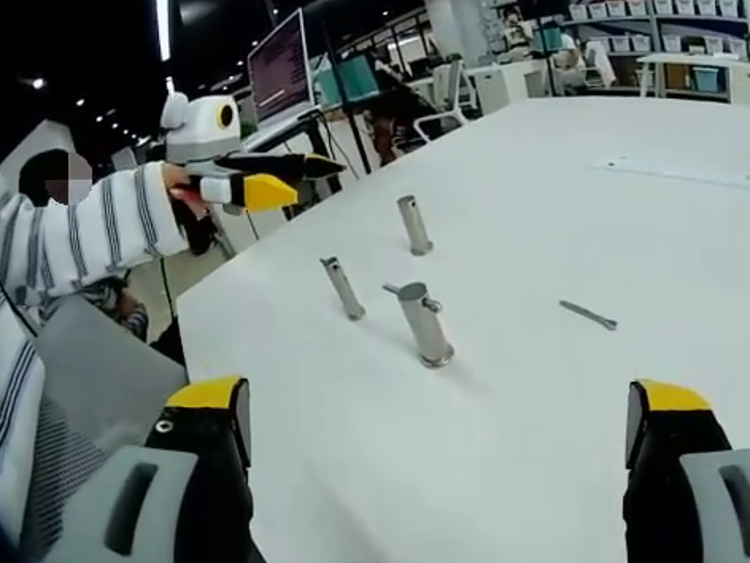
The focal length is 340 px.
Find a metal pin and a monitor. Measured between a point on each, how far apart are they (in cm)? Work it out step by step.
Metal pin: pixel (409, 209), depth ≈ 34.6 cm
Monitor: pixel (278, 62), depth ≈ 69.3 cm
Offset across the image ≈ 52.1 cm
Depth offset = 69.3 - 34.6 = 34.7 cm
Total distance = sqrt(offset across the image^2 + depth offset^2) = sqrt(52.1^2 + 34.7^2) = 62.6 cm
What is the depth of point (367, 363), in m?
0.249
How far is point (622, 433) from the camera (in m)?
0.139
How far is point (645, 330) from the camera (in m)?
0.193
